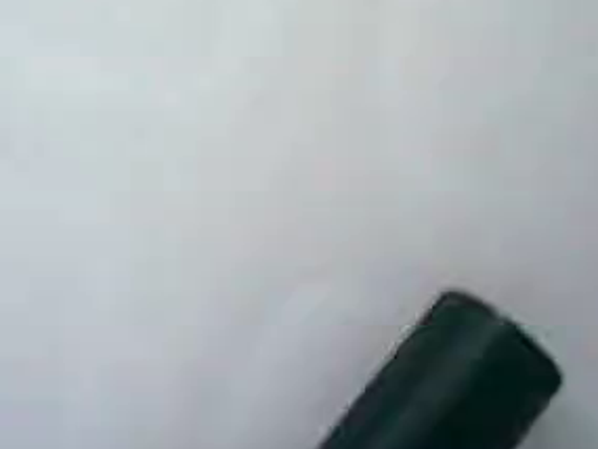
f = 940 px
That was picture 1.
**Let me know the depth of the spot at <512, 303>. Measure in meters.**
0.280

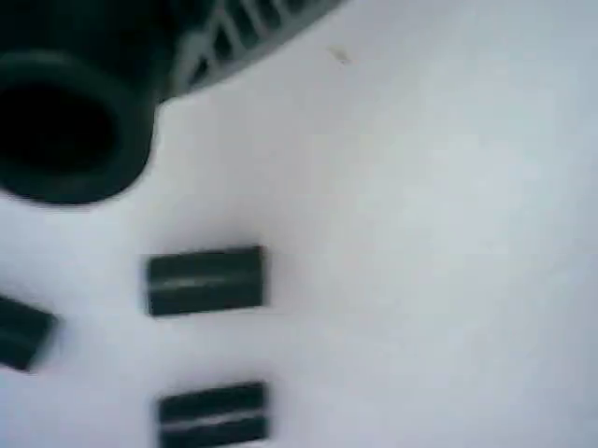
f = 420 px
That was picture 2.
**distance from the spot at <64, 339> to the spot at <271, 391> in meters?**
0.118

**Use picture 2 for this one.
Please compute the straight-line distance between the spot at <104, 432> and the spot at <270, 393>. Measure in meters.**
0.088

